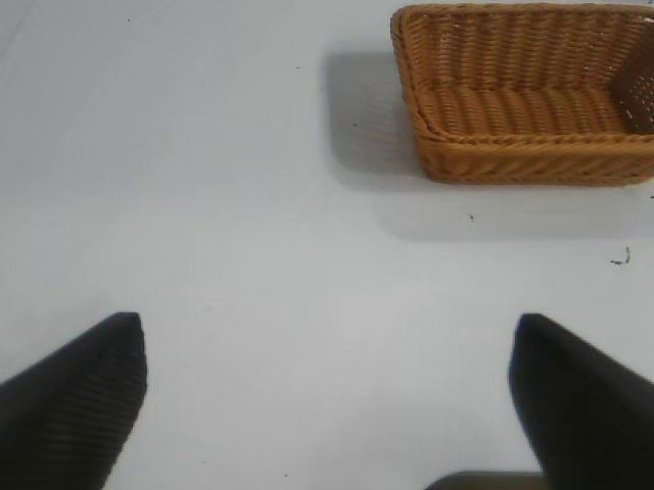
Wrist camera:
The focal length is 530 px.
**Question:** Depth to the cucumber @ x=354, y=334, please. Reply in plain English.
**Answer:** This image doesn't seem to have a cucumber in it.

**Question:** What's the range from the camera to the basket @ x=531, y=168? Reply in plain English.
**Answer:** Looking through the camera, the basket @ x=531, y=168 is about 41.2 cm away.

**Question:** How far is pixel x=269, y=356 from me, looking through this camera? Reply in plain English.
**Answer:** From where the picture was taken, pixel x=269, y=356 is about 34.2 cm away.

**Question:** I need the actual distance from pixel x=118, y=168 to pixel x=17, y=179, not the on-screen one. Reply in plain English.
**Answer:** The straight-line distance between pixel x=118, y=168 and pixel x=17, y=179 is 7.4 cm.

